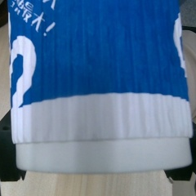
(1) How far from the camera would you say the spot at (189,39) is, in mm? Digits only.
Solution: 327
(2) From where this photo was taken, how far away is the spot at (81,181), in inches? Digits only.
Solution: 6.4
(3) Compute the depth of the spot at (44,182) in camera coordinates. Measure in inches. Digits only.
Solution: 6.1
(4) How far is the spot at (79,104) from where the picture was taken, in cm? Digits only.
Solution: 5.4
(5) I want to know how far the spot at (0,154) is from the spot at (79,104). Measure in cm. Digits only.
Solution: 4.4
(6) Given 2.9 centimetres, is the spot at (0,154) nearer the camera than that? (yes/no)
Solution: No.
